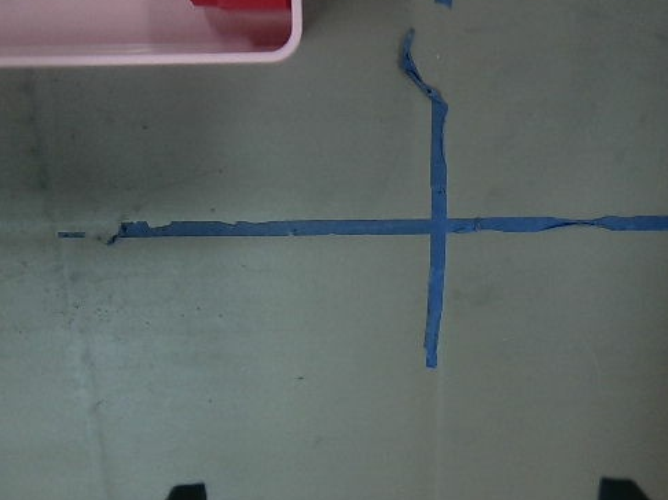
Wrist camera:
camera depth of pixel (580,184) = 40.4cm
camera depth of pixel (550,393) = 44.4cm
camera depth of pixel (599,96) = 38.8cm
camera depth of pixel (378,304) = 43.2cm
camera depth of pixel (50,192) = 42.2cm
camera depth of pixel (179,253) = 42.9cm
